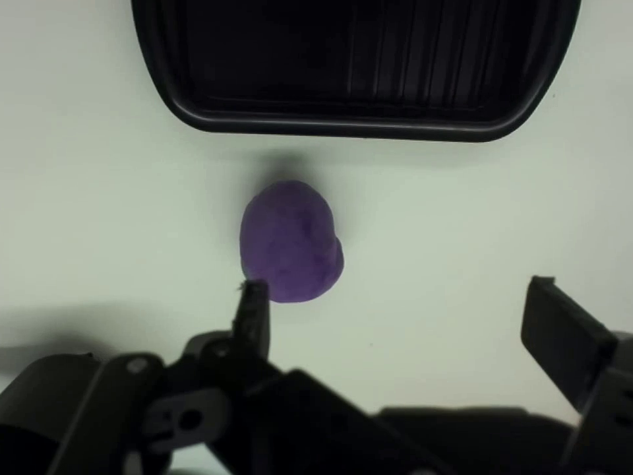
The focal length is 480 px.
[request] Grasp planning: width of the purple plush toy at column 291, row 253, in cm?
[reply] I'd put it at 6cm.
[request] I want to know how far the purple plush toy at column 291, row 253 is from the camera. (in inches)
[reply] It's 12in away.
